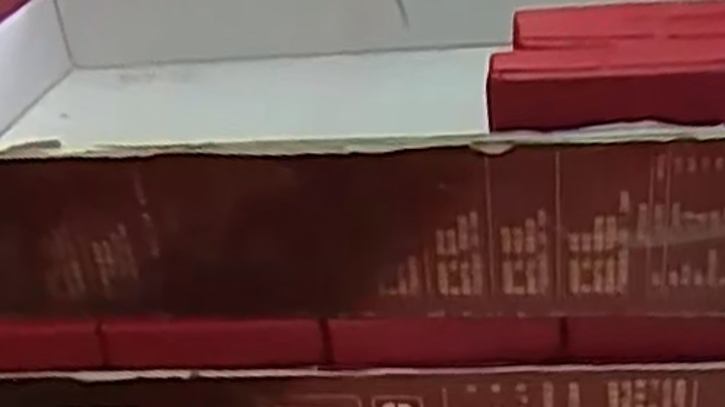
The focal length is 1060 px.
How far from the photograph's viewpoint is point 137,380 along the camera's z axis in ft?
1.411

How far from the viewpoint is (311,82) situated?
0.697 metres

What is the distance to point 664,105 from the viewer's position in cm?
34.7

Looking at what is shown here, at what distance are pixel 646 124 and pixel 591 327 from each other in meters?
0.082

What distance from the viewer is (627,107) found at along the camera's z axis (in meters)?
0.349

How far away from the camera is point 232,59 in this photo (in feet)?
2.253

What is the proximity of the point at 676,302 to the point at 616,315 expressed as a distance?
0.070 ft

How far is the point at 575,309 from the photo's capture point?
390 mm

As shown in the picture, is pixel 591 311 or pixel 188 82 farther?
pixel 188 82

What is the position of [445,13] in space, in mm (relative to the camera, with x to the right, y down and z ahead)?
(51, -115, 658)

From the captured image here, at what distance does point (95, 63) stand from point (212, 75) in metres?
0.087

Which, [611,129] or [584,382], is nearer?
[611,129]

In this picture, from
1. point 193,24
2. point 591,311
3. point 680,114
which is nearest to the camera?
point 680,114

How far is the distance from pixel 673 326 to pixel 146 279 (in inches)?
8.04

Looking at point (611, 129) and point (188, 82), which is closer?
point (611, 129)

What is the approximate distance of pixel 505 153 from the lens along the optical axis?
367 mm

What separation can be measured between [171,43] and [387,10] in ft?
0.460

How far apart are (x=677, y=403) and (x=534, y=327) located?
0.064 meters

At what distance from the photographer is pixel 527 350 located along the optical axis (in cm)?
40.3

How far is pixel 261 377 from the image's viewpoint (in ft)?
1.385

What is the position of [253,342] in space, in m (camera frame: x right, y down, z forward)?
(-0.044, 0.055, 0.419)

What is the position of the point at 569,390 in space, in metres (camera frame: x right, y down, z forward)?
(0.080, 0.072, 0.408)

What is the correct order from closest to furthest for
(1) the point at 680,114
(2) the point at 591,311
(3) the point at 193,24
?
(1) the point at 680,114
(2) the point at 591,311
(3) the point at 193,24
